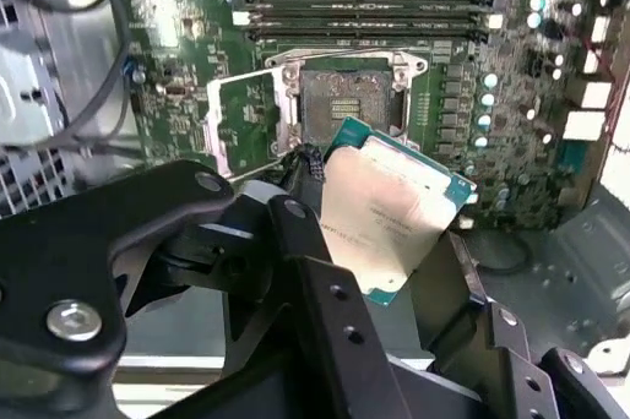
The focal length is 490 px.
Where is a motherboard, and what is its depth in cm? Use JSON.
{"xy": [452, 54], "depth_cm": 30.7}
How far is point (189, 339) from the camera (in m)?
0.257
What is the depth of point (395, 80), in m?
0.311
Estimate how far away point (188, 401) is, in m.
0.067
